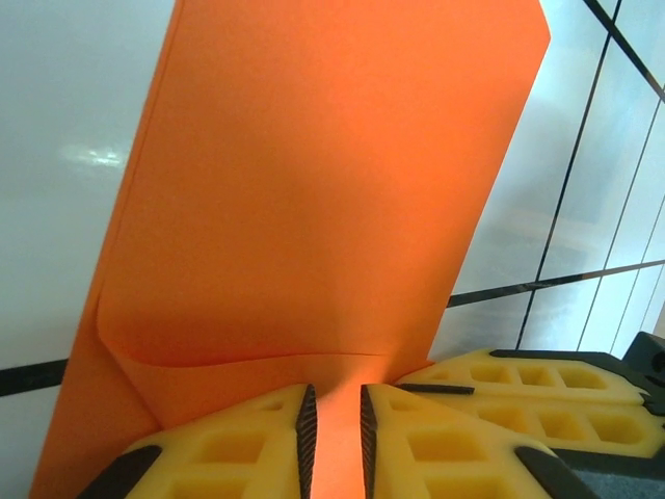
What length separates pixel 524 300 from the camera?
0.17m

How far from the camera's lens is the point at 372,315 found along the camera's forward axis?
102 mm

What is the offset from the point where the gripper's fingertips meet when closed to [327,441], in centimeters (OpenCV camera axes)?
(-0.2, 1.4, 1.1)

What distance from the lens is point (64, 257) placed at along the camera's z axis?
0.05 metres

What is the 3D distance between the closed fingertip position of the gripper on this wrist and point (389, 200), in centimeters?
4.8

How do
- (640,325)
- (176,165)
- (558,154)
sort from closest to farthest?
(176,165), (558,154), (640,325)

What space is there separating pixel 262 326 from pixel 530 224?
115mm

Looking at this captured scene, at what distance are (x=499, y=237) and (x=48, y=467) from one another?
130mm

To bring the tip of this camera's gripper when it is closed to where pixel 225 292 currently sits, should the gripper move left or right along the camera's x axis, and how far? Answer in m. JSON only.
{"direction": "left", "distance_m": 0.020}

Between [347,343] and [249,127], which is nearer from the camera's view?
[249,127]

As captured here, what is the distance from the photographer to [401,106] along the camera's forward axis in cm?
8.9

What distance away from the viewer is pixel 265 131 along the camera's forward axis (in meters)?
0.07

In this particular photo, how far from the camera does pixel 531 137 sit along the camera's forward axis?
0.13m

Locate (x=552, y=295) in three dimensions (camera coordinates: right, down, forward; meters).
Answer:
(0.103, 0.020, 0.190)

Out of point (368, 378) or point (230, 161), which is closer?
point (230, 161)

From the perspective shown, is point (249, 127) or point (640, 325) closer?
point (249, 127)

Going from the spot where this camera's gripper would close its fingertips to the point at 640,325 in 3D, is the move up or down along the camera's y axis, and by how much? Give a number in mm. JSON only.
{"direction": "down", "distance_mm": 35}

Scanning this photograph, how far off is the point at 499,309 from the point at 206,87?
13.2 cm

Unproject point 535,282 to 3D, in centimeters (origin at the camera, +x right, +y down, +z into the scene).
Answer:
(8.5, 1.3, 17.0)

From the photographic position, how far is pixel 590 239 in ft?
0.67

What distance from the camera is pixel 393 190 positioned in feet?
0.31

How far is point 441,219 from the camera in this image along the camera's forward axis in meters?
0.11

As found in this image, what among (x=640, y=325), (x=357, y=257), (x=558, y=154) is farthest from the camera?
(x=640, y=325)

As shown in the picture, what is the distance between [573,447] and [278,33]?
10.0 centimetres

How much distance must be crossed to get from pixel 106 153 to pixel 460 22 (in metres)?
0.08

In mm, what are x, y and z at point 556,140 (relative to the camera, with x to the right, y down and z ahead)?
(81, -40, 145)

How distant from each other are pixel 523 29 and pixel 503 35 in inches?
0.40
